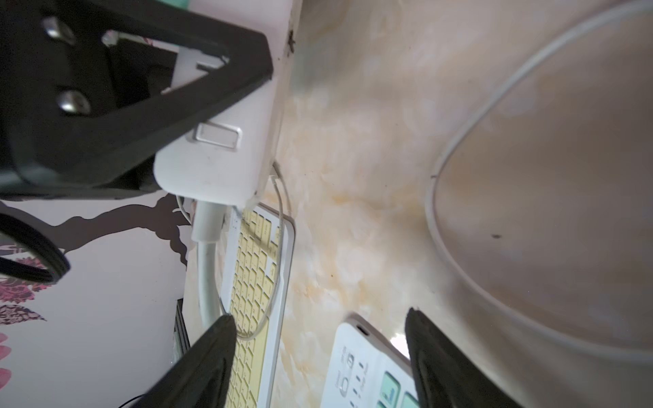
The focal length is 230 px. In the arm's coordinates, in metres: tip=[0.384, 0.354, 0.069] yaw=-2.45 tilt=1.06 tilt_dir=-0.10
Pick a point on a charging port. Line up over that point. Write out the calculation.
Charging port: at (362, 330)
Going straight down, the gripper lands at: (392, 307)
Offset right in the picture: about -0.022 m
Offset up in the picture: about -0.017 m
Picture right, in the arm's axes = (cos(yaw), sin(yaw)) = (cos(-2.45), sin(-2.45)) = (-0.770, -0.638)
Picture up, in the arm's axes = (-sin(yaw), cos(yaw)) = (0.638, -0.770)
Move = offset right * picture right + offset up * picture up = -0.022 * (-0.770, -0.638) + (-0.017) * (0.638, -0.770) = (0.006, 0.027) m
New position = tip + move = (0.384, 0.354) + (0.006, 0.027) = (0.390, 0.381) m
Distance to move = sqrt(0.006^2 + 0.027^2) = 0.028 m
Lined up before the move (within 0.02 m)? 0.028 >= 0.02, so no
